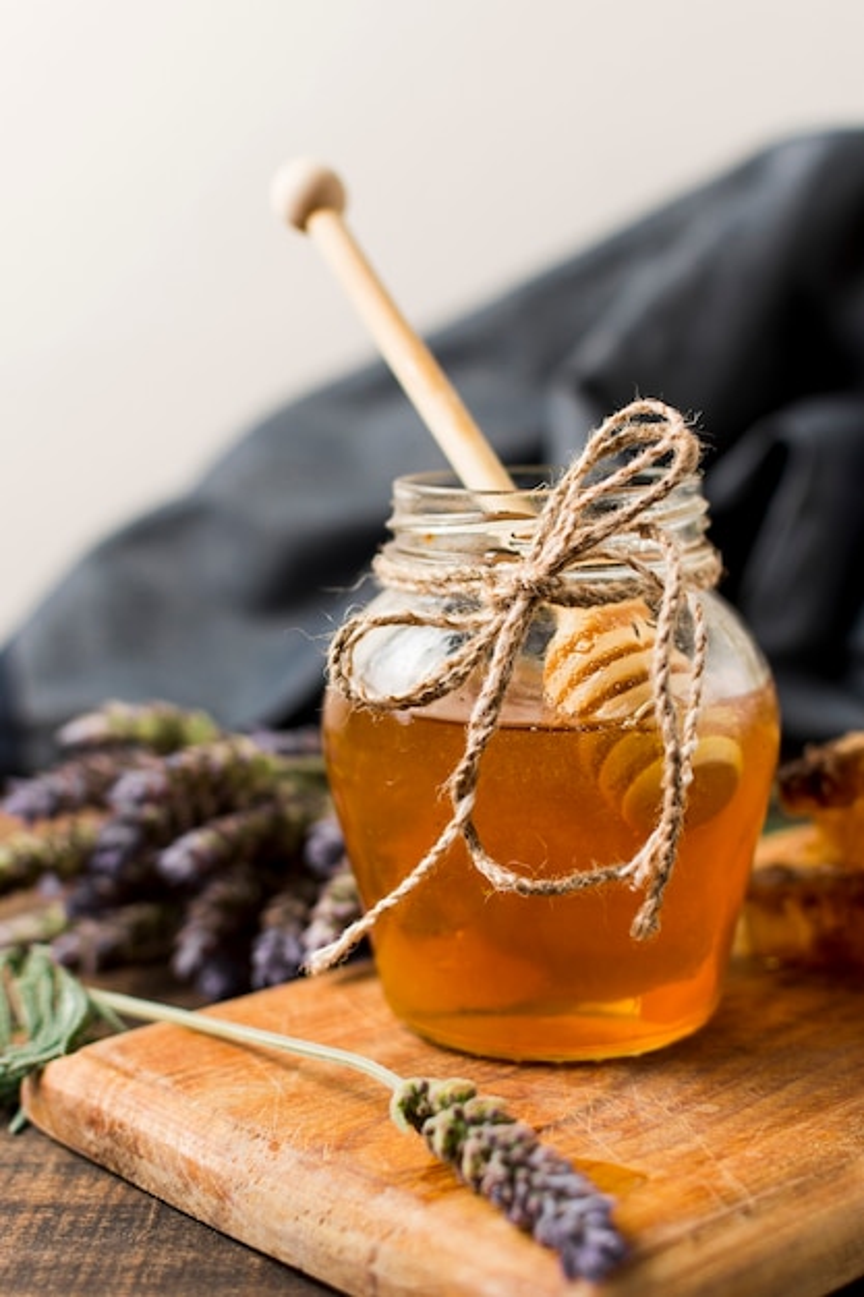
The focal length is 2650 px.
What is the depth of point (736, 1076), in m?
0.480
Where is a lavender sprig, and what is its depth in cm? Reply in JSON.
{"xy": [514, 1173], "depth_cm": 41.5}
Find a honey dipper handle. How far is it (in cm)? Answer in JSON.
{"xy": [384, 322], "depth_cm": 52.3}
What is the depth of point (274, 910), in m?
0.561
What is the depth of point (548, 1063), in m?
0.489
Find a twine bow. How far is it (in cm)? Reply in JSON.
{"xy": [508, 620], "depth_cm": 45.0}
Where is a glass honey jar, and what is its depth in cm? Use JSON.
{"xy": [552, 782], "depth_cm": 46.7}
